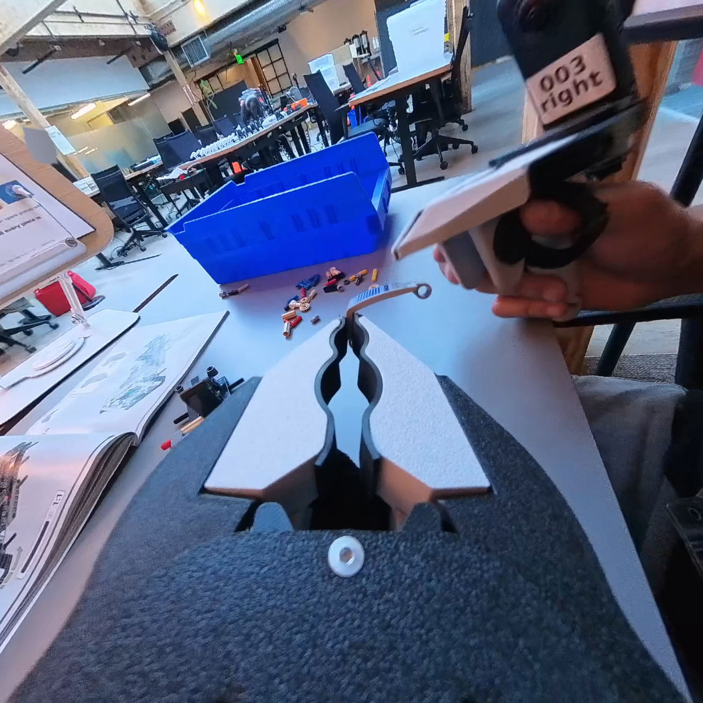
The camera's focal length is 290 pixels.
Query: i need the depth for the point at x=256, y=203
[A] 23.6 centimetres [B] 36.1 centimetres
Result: B
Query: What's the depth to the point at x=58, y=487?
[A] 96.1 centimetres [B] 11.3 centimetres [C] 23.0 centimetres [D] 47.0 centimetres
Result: C
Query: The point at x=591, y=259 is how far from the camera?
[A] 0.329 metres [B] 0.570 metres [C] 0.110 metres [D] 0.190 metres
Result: D
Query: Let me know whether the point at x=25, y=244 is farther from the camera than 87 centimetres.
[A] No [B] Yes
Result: A
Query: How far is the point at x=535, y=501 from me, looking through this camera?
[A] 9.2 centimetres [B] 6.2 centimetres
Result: B
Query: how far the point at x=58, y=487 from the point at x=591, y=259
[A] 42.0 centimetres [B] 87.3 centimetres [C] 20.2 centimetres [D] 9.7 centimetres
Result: A
